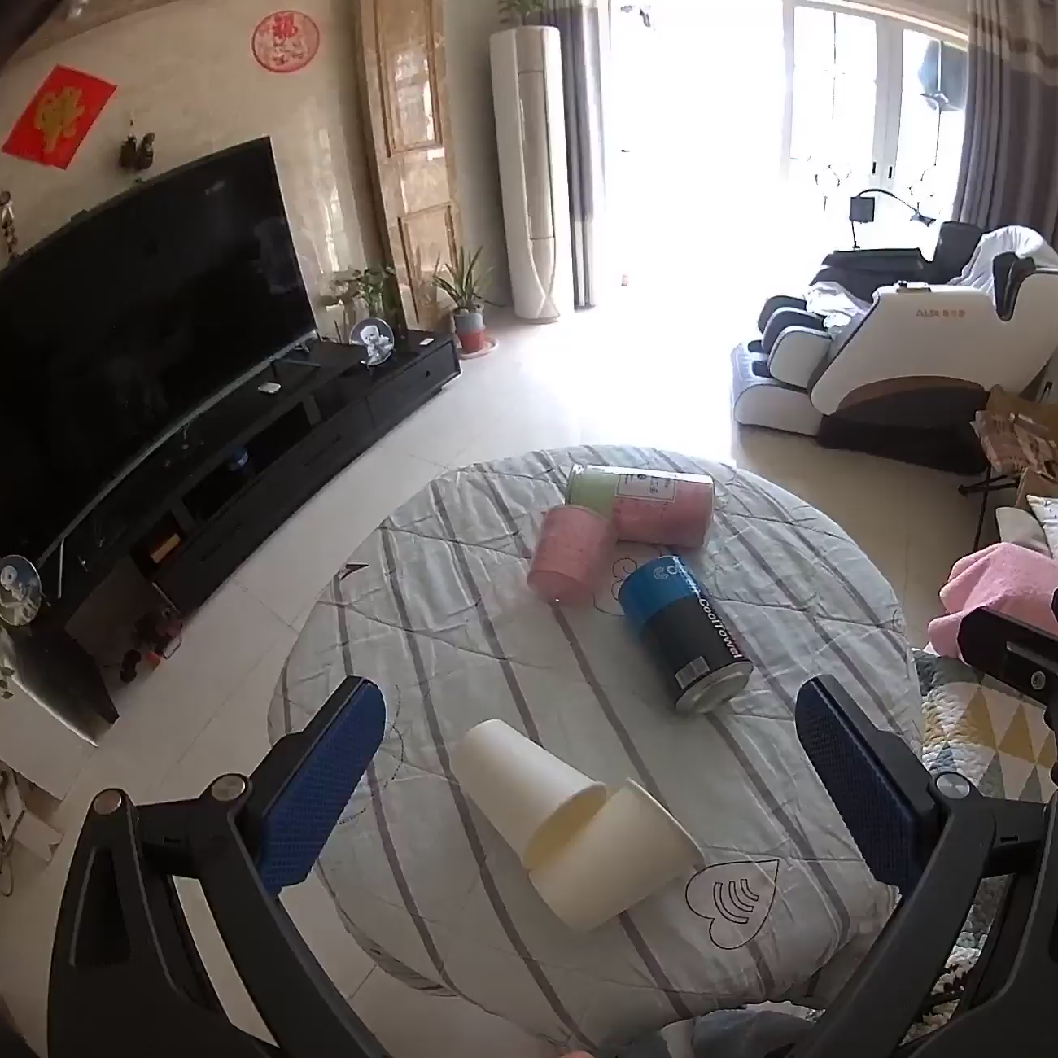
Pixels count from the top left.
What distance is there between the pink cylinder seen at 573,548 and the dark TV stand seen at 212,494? approximately 60.2 in
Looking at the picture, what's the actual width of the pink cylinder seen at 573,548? approximately 2.4 in
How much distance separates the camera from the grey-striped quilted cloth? approximately 16.9 in
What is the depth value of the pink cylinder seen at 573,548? approximately 16.1 in
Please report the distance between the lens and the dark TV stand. approximately 51.8 in
